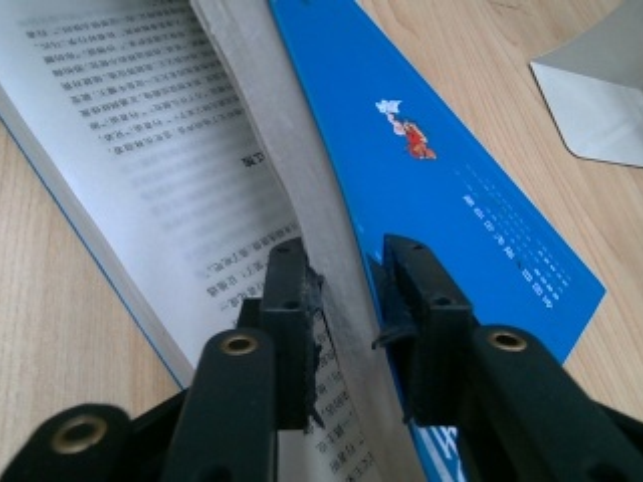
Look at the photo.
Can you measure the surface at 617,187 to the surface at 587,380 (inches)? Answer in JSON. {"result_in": 6.0}
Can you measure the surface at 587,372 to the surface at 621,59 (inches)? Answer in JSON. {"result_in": 10.2}
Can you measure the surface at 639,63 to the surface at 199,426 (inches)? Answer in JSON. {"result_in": 16.8}
